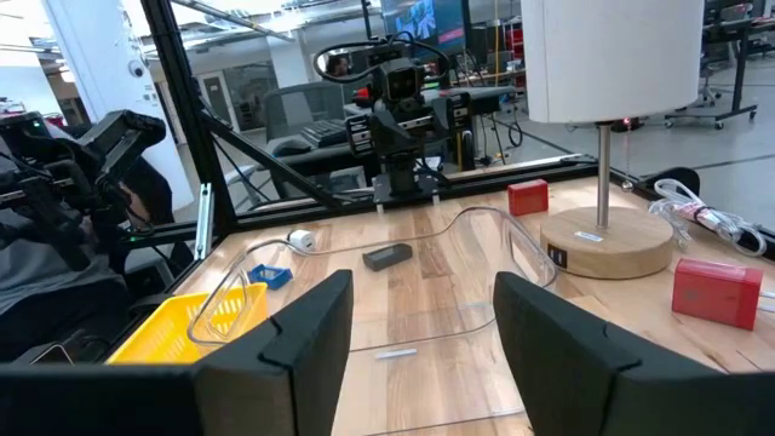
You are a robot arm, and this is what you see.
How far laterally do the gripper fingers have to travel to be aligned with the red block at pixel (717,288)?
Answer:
Right: 26.6 cm.
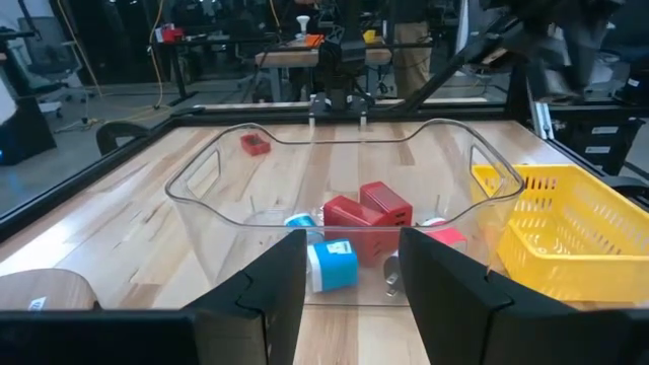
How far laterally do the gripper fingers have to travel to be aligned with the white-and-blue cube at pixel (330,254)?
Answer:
Left: 0.8 cm.
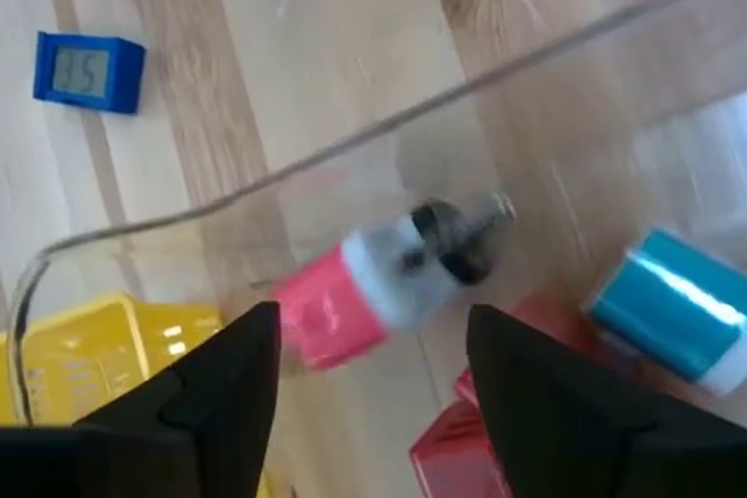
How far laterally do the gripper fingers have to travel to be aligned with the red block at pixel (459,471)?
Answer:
Right: 2.4 cm.
